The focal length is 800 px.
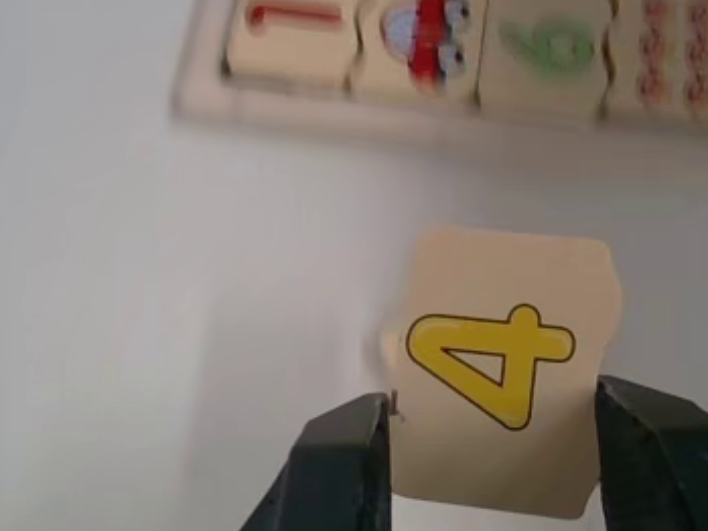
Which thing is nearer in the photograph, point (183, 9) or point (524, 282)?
point (524, 282)

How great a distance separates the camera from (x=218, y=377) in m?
0.158

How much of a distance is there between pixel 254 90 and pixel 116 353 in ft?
0.210

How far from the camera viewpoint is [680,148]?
171mm

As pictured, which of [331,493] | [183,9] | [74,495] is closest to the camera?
[331,493]

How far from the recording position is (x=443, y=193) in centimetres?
17.1

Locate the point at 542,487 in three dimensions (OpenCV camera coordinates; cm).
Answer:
(2.4, 2.8, 9.8)

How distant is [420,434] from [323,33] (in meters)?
0.110

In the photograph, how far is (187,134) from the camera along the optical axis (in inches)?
7.05

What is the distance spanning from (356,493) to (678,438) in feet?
0.104

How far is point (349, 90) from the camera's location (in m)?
0.177

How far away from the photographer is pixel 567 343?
0.322 ft

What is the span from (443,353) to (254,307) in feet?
0.230

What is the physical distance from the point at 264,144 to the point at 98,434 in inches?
2.73

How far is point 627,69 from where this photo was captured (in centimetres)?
17.7

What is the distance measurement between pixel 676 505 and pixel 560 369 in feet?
0.104

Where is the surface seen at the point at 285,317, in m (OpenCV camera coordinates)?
(-0.014, 0.011, 0.162)

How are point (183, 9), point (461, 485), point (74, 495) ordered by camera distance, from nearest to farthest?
point (461, 485) < point (74, 495) < point (183, 9)

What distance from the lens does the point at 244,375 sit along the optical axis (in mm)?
158

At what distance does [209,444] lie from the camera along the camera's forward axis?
0.153 metres

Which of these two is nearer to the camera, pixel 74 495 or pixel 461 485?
pixel 461 485

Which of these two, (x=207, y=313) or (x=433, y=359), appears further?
(x=207, y=313)

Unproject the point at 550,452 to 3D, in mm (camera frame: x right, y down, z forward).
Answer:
(25, 24, 97)
